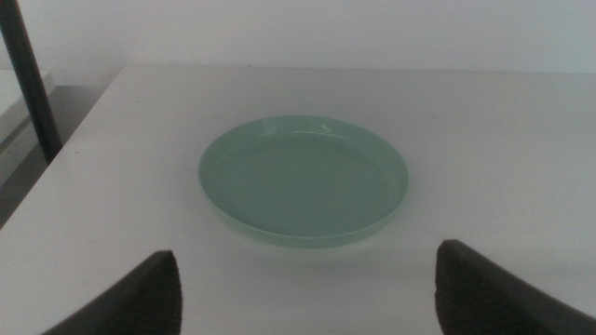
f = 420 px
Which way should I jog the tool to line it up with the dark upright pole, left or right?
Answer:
left
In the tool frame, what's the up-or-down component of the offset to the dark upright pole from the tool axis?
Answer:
up: 7 mm
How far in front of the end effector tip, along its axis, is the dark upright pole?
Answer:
270 mm
